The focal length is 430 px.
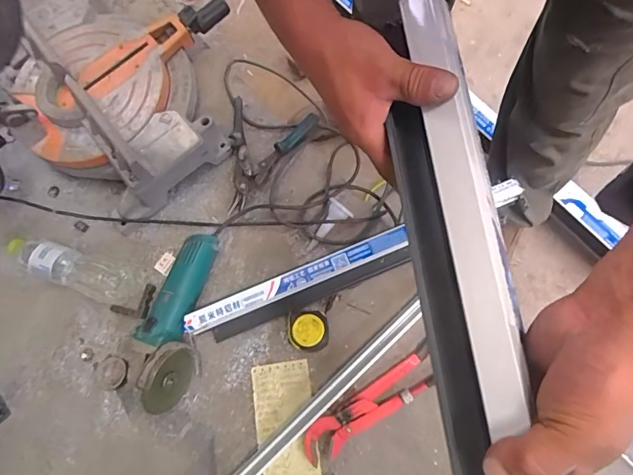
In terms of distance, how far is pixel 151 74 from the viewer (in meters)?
0.75

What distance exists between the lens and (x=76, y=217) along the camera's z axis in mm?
751

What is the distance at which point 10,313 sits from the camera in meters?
0.72

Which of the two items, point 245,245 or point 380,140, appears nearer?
point 380,140

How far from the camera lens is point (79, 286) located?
713 mm

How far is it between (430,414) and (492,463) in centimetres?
42.2

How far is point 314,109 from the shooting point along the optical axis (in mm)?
1066

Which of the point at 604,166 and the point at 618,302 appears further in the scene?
the point at 604,166

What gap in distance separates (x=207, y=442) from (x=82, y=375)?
0.23m

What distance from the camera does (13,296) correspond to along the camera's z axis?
72.5 centimetres

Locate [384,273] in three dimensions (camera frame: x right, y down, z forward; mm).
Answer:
(110, 58, 698)

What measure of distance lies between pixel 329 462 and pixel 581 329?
1.607 feet

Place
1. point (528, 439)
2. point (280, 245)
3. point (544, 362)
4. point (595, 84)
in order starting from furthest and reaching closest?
point (280, 245) → point (595, 84) → point (544, 362) → point (528, 439)

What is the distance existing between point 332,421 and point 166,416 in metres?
0.26

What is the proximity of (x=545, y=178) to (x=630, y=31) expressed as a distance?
30.9cm

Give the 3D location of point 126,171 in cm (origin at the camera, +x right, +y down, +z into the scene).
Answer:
(-29.6, -10.3, 68.1)

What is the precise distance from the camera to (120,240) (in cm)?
75.8

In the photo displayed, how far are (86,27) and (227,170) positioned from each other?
1.167 feet

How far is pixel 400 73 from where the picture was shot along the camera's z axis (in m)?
0.29

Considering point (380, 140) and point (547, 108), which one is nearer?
point (380, 140)

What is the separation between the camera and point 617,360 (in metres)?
0.22

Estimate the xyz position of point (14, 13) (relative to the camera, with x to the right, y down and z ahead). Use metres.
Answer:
(-0.410, -0.304, 0.596)

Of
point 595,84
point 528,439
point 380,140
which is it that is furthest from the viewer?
point 595,84
